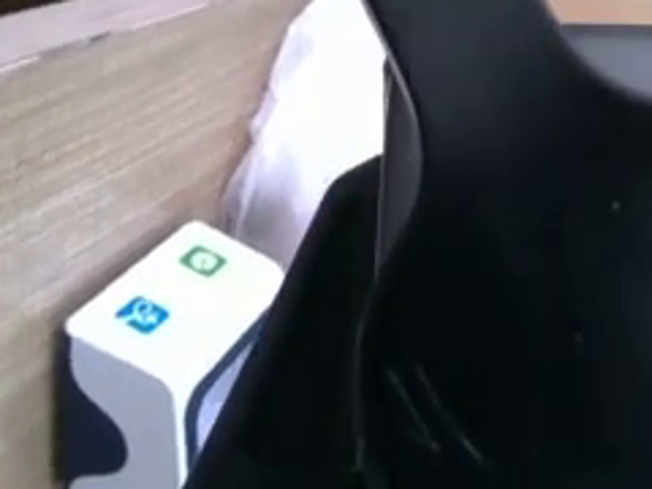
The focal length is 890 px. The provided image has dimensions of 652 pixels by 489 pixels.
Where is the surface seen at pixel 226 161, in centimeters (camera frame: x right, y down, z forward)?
(-4.8, -4.2, 46.0)

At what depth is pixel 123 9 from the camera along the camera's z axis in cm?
34.6

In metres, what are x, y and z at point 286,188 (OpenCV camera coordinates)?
(-0.018, -0.027, 0.445)

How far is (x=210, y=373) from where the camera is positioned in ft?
1.232

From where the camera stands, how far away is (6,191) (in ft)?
1.024

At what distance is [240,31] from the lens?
1.361ft

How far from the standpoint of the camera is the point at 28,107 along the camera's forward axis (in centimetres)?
30.4

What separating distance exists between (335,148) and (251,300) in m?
0.088

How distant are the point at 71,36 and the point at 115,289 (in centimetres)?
11.7

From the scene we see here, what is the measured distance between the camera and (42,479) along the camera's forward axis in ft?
1.377

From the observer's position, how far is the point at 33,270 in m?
0.345

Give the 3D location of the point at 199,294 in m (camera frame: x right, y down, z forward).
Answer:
(-0.053, 0.022, 0.398)

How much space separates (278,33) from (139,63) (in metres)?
0.120

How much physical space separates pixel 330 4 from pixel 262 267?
146 mm

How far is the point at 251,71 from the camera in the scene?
0.444 m

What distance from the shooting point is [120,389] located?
14.58 inches
